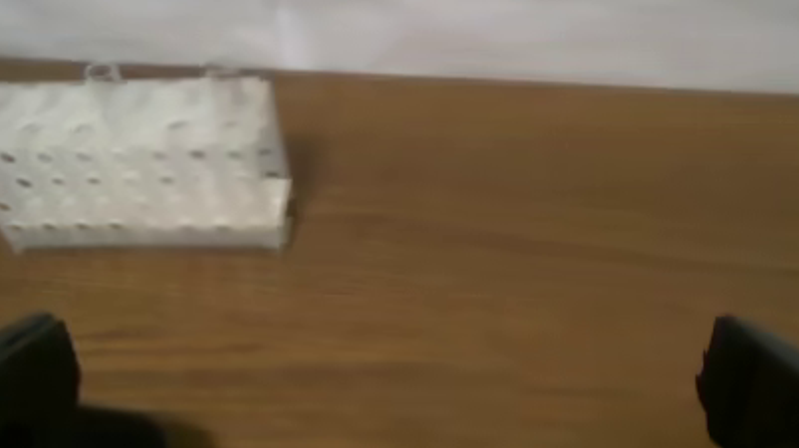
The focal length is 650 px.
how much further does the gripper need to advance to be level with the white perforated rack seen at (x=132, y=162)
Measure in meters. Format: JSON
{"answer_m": 0.234}
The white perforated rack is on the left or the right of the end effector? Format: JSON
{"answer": "left"}
